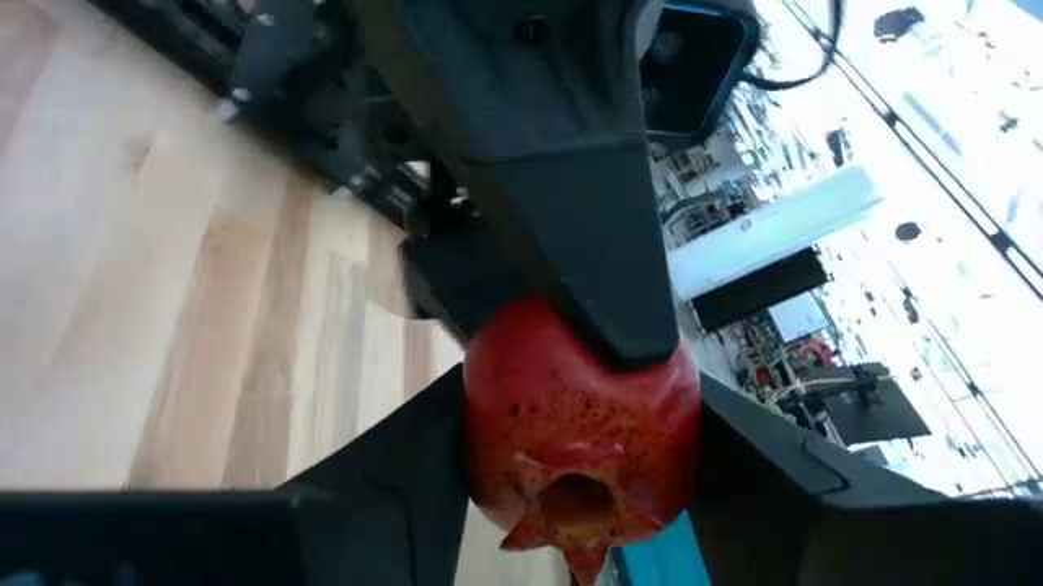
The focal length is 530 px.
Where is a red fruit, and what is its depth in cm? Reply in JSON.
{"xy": [580, 428], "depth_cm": 7.6}
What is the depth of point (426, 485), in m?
0.07
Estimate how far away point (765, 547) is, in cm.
6.8
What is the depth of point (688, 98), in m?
0.17
